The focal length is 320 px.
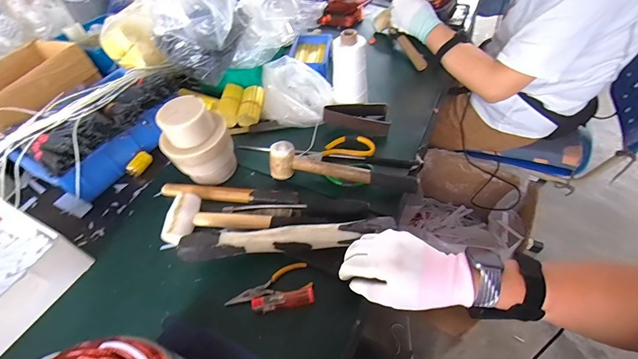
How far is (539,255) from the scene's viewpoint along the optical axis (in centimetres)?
126.4

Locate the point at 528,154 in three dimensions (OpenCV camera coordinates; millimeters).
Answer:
(645, -77, 983)

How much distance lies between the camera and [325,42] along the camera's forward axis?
0.837 meters

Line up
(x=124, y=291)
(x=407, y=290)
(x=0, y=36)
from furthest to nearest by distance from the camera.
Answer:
(x=0, y=36) > (x=124, y=291) > (x=407, y=290)

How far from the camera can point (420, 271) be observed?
358mm

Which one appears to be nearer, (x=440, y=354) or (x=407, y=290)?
(x=407, y=290)

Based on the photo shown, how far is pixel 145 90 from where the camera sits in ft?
2.047

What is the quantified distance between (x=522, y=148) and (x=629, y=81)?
1.469 feet

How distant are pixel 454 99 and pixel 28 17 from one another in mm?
1360

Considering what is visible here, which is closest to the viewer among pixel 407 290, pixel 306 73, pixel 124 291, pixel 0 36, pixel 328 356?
pixel 407 290

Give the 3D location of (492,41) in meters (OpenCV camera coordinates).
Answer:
(0.516, -0.409, 0.946)

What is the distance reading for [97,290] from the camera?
0.500 m

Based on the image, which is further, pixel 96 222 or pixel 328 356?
pixel 96 222

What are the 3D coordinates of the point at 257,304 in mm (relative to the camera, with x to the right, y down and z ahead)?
(-84, 172, 439)

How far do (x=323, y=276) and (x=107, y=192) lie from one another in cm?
47.4

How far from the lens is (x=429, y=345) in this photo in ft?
3.525

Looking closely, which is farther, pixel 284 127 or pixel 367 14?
pixel 367 14

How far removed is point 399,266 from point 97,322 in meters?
0.434

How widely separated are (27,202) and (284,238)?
0.562 m

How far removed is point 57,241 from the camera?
48.0cm

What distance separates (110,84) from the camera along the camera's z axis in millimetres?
683

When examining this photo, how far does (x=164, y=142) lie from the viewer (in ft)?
1.756

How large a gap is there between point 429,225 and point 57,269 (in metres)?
0.993
